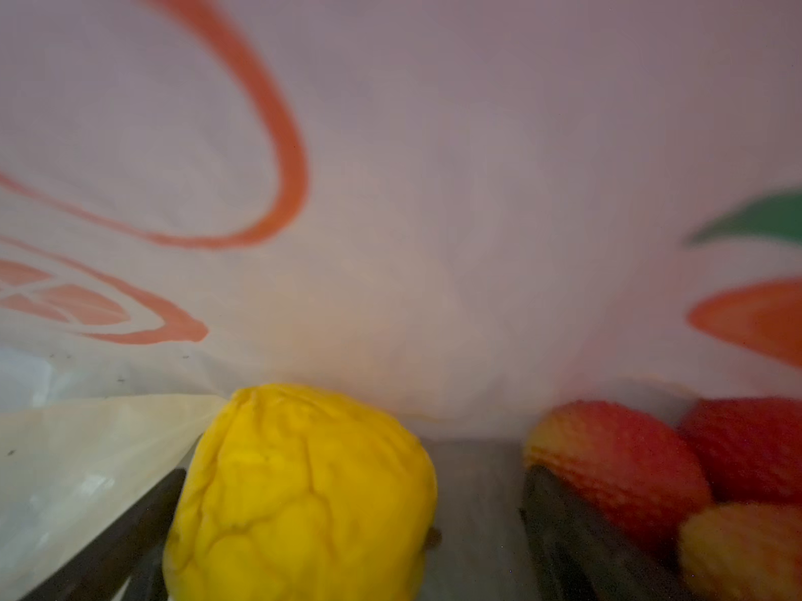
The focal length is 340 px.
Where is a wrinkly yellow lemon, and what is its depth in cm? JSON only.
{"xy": [304, 515], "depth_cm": 6.9}
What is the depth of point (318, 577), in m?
0.066
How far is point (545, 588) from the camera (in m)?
0.083
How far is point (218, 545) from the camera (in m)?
0.068
